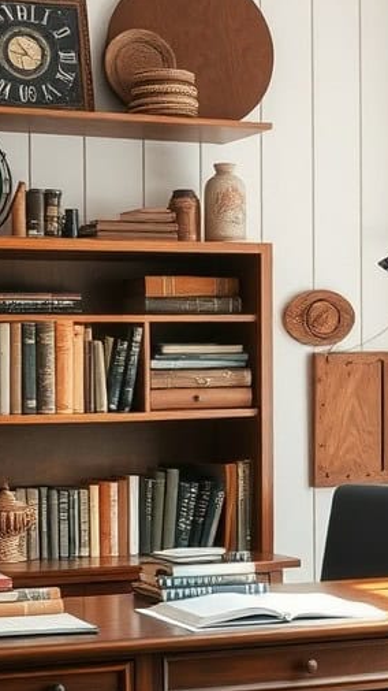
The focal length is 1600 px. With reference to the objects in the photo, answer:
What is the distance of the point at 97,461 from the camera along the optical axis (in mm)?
4967

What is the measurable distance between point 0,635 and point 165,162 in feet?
6.84

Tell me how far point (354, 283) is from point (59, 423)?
3.75 feet

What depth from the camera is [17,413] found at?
4.58m

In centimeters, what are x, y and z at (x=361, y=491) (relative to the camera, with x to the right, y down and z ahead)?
(47, 41, 452)

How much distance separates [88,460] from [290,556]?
73 centimetres

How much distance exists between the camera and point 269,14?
520 cm

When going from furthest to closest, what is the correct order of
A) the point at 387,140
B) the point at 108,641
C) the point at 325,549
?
the point at 387,140, the point at 325,549, the point at 108,641

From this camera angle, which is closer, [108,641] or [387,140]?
[108,641]

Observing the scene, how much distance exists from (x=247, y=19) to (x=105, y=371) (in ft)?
4.14

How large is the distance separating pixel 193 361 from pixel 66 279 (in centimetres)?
48

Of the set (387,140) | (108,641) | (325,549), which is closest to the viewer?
(108,641)

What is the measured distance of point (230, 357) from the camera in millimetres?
4887

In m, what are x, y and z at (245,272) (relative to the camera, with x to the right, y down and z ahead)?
(0.16, -0.23, 5.01)

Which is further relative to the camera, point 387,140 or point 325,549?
point 387,140

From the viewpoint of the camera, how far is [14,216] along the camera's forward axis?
15.2ft

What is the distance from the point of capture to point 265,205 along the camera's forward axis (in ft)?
17.0

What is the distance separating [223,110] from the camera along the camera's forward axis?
5110 mm

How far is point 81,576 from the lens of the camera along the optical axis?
4.50m

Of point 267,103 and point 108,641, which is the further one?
point 267,103

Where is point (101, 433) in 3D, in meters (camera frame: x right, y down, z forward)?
(-0.29, 0.27, 4.98)

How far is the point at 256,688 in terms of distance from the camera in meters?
3.52

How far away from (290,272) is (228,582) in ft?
5.08
